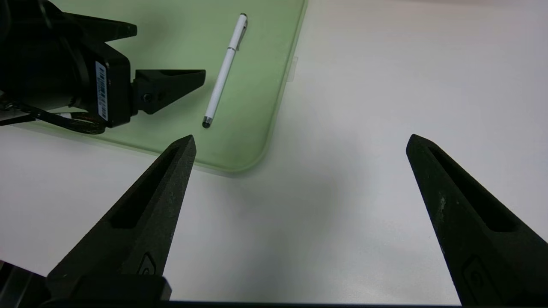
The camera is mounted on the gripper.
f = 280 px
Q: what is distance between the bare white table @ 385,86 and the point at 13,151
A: Estimated: 16.7 inches.
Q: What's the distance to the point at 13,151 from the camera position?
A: Somewhere near 12.7 inches.
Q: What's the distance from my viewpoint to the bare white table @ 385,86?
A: The depth is 10.8 inches.
